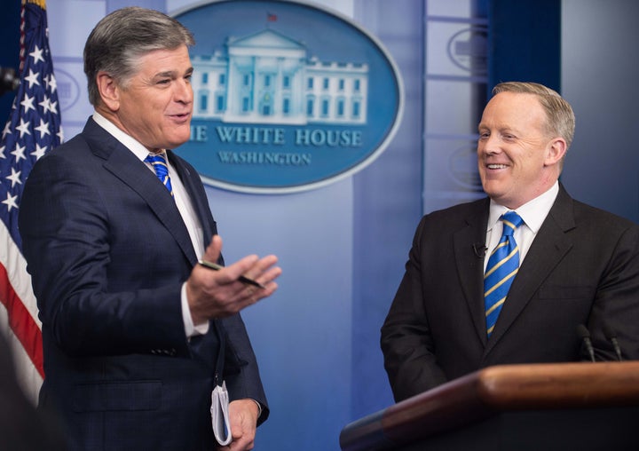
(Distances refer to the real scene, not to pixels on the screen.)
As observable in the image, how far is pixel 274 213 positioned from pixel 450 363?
1.71 meters

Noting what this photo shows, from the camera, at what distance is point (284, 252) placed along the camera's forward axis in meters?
3.84

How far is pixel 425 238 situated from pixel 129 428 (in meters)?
1.07

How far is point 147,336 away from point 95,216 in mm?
340

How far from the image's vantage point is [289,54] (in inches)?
151

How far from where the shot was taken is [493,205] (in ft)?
7.98

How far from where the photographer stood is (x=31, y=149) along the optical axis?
3.24 metres

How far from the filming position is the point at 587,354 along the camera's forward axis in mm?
2072

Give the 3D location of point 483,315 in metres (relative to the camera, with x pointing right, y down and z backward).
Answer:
(0.45, 0.25, -2.25)

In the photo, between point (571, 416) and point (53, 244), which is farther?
point (53, 244)

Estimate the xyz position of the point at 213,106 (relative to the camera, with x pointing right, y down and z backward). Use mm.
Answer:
(-491, -548, -3789)

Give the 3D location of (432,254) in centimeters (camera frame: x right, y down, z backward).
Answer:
(34, 9, -243)

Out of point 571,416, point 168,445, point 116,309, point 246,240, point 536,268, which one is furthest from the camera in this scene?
point 246,240

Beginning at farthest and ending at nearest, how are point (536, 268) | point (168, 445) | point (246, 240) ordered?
point (246, 240)
point (536, 268)
point (168, 445)

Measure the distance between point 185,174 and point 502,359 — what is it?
3.20 feet

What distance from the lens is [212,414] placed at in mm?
1933

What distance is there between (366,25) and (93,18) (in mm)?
1260

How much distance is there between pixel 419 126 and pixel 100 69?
222cm

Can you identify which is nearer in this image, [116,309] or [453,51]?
[116,309]

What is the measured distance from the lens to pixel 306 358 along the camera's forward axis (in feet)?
12.6

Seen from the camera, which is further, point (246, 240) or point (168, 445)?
point (246, 240)

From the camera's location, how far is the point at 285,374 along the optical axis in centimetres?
382

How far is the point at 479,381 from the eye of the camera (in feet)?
3.94
